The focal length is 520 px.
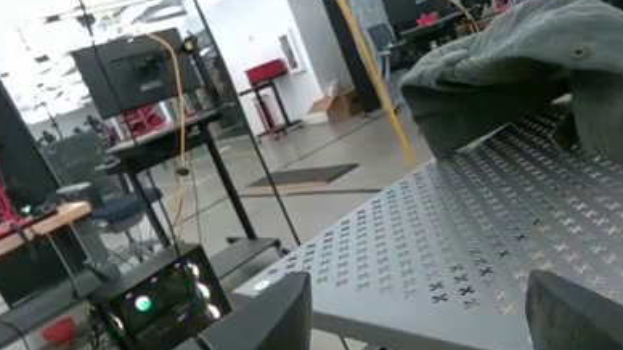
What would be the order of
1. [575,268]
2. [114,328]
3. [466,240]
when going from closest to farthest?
[575,268] → [466,240] → [114,328]

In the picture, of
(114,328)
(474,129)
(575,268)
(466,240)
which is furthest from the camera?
(114,328)

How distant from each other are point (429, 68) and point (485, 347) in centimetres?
20.8

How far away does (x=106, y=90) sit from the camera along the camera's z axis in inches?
99.87

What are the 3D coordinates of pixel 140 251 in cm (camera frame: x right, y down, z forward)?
(-83.8, 38.1, 266.7)

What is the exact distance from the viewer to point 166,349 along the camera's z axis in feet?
7.78

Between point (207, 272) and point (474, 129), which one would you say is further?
point (207, 272)

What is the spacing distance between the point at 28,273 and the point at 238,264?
100.4 centimetres

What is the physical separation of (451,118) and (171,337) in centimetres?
229.2

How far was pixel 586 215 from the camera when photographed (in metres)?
0.23

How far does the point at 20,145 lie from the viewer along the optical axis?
2.63 m

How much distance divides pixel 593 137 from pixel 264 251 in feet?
9.36

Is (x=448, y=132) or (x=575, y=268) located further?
(x=448, y=132)

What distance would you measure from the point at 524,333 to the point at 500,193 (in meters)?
0.14

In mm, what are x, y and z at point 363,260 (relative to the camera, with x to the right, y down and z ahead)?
(29, 47, 282)

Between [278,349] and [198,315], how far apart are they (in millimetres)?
2537

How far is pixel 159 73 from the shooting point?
2676mm

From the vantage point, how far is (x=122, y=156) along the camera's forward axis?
2.71 meters

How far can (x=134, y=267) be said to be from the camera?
254.0cm

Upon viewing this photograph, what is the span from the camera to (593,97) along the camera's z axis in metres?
0.26

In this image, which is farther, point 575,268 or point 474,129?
point 474,129

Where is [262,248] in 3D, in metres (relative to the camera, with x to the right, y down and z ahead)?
(-0.278, 0.430, 3.083)

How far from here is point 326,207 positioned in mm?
3630
